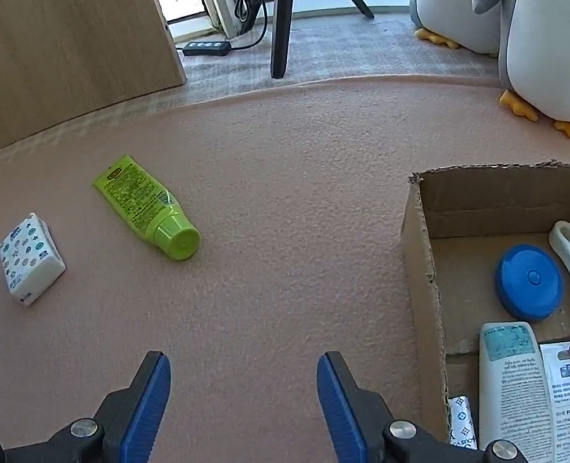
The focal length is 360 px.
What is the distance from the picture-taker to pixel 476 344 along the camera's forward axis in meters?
0.181

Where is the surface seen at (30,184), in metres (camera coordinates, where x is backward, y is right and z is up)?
(-0.345, -0.298, 0.065)

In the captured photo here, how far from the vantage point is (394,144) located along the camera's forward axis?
0.282 meters

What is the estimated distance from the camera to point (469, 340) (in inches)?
7.22

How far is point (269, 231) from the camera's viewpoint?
0.829 ft

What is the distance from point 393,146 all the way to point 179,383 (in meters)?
0.239

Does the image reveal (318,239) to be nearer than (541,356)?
No

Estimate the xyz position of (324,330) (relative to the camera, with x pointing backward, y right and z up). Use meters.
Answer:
(-0.208, 0.024, -0.059)

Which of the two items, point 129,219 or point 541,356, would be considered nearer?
point 541,356

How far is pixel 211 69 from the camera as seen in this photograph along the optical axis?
39.0 centimetres

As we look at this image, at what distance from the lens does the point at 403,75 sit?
328 millimetres

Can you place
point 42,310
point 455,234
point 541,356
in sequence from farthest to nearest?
1. point 42,310
2. point 455,234
3. point 541,356

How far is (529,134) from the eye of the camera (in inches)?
10.67

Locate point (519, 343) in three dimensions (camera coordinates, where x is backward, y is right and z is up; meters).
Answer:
(-0.160, 0.132, -0.056)

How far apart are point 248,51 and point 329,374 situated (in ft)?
1.337

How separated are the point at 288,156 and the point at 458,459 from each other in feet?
0.837

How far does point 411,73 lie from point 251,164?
0.205m

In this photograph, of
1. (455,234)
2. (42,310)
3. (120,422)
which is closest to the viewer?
(120,422)

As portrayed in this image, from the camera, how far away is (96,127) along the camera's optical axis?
376 mm

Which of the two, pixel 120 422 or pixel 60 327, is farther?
pixel 60 327

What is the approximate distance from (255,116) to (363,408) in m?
0.290

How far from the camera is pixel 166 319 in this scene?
227 mm

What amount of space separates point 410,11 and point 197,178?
13.94 inches
